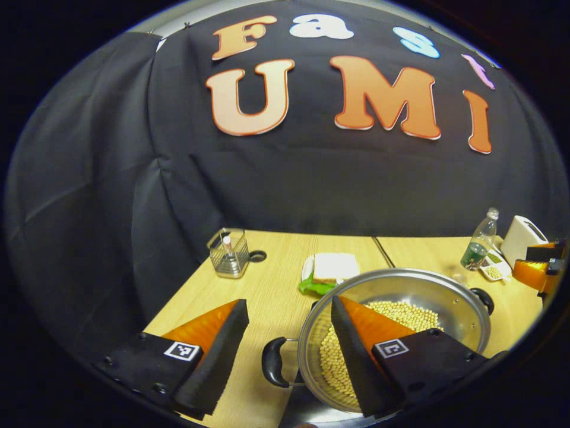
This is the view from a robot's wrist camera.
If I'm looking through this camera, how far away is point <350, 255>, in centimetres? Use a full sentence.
Measured from the camera, point <350, 255> is 37.0 cm away.
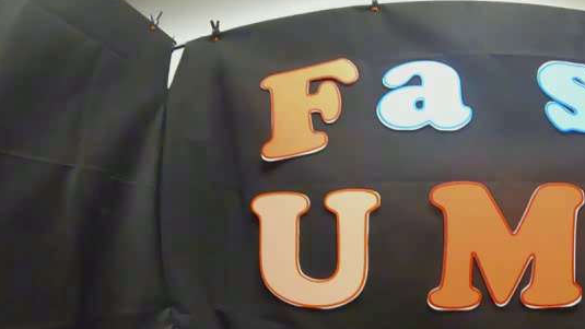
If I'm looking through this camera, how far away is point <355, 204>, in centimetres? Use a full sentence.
Measured from the camera, point <355, 204> is 63.2 cm away.
